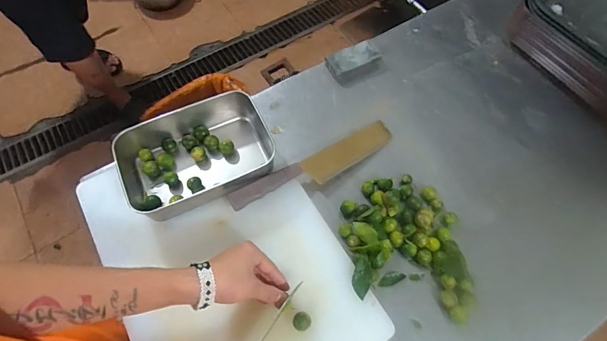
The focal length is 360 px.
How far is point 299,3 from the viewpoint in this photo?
6.909 feet

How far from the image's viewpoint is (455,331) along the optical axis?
1.655 feet

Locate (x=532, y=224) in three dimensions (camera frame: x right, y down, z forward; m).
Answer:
(0.359, 0.085, 0.570)

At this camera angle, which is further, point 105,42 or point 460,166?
point 105,42

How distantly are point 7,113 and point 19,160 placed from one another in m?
0.304

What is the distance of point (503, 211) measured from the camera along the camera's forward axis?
0.585m

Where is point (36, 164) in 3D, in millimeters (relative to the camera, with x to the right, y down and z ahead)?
(-1099, -26, 1491)

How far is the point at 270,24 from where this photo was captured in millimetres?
1910

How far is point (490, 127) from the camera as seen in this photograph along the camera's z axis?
66.4 cm

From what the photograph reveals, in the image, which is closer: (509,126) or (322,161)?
(322,161)

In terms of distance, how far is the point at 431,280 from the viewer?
53.8 centimetres

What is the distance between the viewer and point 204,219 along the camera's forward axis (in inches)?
21.99

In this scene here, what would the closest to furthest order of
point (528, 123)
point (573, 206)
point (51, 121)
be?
point (573, 206) → point (528, 123) → point (51, 121)

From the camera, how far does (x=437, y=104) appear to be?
681 millimetres

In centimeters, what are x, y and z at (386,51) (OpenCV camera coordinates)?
(16.5, -23.9, 72.5)

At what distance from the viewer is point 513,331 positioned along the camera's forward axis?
0.494 metres

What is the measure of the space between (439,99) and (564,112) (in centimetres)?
21.6

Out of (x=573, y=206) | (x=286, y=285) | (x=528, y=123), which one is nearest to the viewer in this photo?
(x=286, y=285)

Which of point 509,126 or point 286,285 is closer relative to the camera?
point 286,285

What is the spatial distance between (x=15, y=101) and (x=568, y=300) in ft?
7.018

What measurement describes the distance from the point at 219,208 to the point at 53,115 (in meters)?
1.524

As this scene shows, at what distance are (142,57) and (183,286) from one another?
6.021 feet

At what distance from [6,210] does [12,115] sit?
530 mm
